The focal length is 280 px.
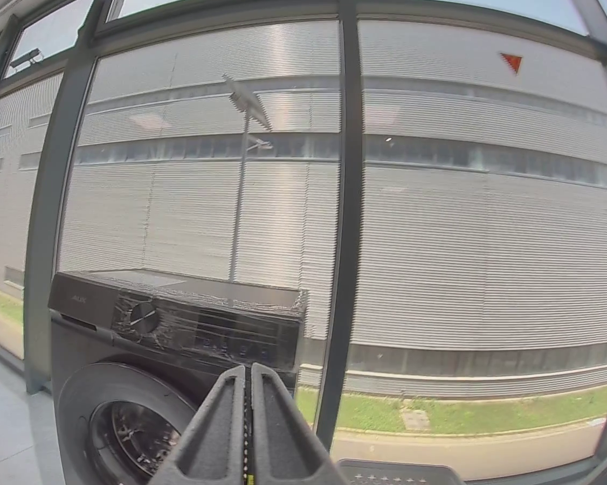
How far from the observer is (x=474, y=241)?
0.96m

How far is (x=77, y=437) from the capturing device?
0.45 m

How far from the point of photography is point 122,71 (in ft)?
3.85

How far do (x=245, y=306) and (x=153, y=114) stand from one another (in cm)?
114.2

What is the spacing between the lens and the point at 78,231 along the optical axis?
1.14m

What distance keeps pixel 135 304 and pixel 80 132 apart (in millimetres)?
1351

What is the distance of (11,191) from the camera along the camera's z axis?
1202 millimetres

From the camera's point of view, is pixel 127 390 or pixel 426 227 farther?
pixel 426 227

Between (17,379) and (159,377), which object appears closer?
(159,377)

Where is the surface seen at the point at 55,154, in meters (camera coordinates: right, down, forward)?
(-1.274, -0.450, 1.059)

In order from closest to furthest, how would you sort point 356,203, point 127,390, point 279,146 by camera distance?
point 127,390 < point 356,203 < point 279,146

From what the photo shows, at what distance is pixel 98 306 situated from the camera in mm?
480

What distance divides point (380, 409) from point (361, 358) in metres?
0.22

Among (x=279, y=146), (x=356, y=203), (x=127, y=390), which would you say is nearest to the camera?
(x=127, y=390)

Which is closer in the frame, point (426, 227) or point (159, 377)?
point (159, 377)

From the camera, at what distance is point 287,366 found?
0.46 m

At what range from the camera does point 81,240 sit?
1131 millimetres

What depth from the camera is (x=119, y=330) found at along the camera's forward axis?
1.545ft

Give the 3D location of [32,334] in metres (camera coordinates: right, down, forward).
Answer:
(-1.358, 0.515, 0.996)

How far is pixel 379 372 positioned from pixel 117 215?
4.223 ft

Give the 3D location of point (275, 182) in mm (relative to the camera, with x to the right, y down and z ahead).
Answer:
(-106, -231, 1059)

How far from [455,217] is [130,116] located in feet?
4.97

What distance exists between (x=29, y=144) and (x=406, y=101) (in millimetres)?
2174
